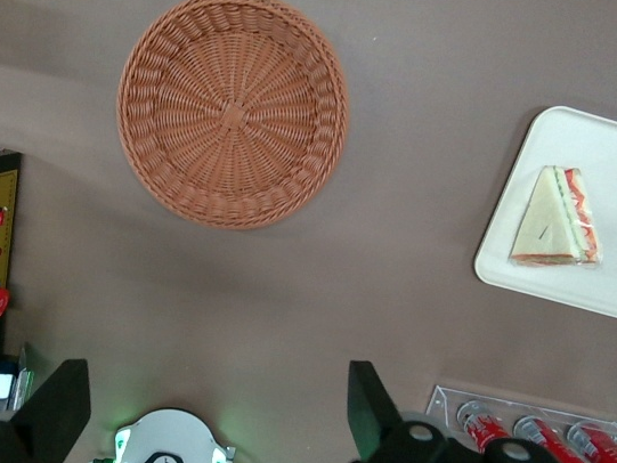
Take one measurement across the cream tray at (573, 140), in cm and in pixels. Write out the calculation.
Real span ~ 27.0 cm
Edge pixels: (542, 297), (591, 114)
Span in the image = sqrt((591 - 542)**2 + (297 - 114)**2) = 189 px
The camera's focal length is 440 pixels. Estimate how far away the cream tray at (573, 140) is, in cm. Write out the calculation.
Depth = focal length * real span / span in the image = 440 * 27.0 / 189 = 62.9 cm
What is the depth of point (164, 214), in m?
0.651
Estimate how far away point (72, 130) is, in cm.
62.3
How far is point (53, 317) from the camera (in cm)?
69.8
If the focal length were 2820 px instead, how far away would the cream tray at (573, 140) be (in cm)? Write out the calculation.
Depth = focal length * real span / span in the image = 2820 * 27.0 / 189 = 402.9 cm
